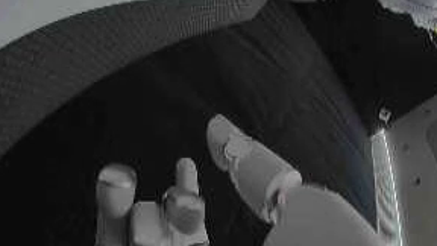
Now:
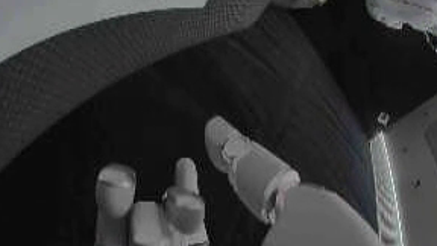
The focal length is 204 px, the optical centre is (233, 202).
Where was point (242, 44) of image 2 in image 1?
[242, 36]
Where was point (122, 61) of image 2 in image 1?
[122, 50]
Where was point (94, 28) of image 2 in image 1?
[94, 14]
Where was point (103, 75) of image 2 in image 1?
[103, 63]
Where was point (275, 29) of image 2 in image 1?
[277, 23]
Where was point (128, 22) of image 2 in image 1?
[128, 9]
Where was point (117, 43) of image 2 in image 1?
[117, 31]
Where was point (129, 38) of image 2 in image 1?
[130, 26]
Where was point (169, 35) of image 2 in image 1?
[170, 24]
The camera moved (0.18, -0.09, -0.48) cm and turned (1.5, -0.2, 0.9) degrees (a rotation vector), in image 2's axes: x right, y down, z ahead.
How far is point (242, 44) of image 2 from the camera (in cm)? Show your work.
Match in image 1: (242, 36)
Lens distortion: too large to triangulate
Depth ~ 134.2 cm
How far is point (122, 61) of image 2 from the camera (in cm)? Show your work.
Match in image 1: (122, 50)
Lens distortion: too large to triangulate
Depth ~ 24.6 cm
